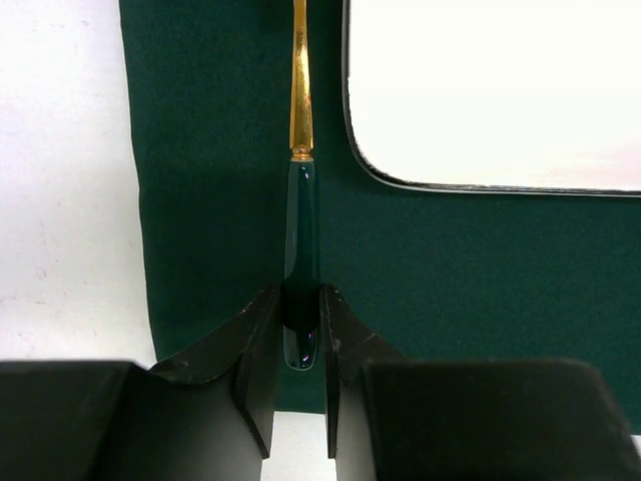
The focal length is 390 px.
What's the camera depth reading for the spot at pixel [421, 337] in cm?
18.1
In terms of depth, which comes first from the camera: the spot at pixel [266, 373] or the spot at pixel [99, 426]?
spot at pixel [99, 426]
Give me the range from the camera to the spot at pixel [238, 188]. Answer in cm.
17.1
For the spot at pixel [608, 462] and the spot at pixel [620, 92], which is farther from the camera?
spot at pixel [620, 92]
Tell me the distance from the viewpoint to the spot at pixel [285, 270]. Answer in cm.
14.6
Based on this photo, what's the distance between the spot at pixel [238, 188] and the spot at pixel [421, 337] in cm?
10.6
